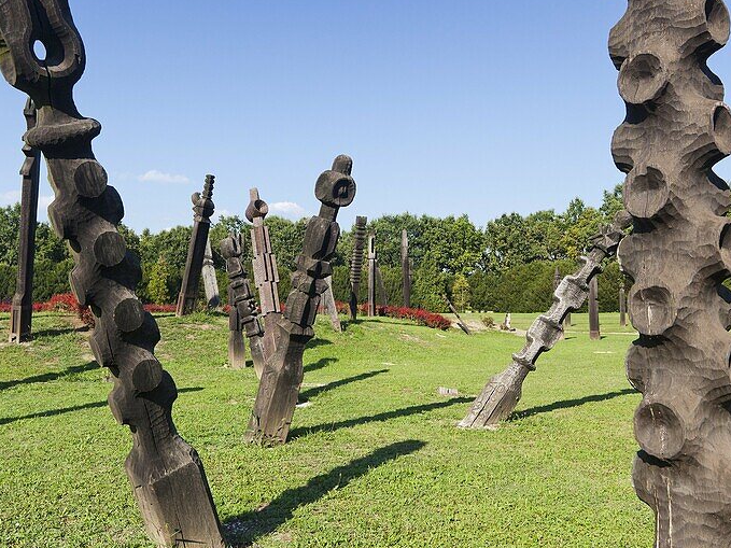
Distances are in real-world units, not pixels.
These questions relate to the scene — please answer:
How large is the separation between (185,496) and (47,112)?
2.33 metres

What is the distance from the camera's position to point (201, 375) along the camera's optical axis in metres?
12.8

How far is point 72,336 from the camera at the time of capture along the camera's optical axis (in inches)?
595

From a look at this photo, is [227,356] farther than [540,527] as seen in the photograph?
Yes

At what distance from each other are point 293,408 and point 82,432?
272 centimetres

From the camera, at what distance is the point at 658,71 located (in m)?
2.24

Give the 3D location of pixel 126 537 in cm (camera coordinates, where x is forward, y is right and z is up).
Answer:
(445, -159, -175)

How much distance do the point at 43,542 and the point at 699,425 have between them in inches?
160

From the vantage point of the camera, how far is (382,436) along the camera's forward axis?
24.7 feet

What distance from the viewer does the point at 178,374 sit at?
13080mm

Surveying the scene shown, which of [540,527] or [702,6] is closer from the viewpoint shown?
[702,6]

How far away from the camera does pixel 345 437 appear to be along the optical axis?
24.6 feet

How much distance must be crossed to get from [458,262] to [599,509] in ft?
183

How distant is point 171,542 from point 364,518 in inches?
56.8

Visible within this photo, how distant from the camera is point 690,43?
7.32 feet

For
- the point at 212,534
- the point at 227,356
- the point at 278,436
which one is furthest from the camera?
the point at 227,356

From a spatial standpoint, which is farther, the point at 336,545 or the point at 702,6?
the point at 336,545

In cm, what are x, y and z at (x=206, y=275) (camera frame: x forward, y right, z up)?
(2028, -489, -3)

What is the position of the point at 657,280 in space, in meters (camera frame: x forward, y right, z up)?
(2.30, 0.99, -0.02)

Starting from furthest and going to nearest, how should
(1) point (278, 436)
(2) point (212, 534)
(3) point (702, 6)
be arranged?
(1) point (278, 436) > (2) point (212, 534) > (3) point (702, 6)

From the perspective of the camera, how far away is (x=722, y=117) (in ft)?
7.43

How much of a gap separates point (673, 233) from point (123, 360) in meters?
2.95

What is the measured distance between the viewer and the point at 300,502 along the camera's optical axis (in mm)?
5226
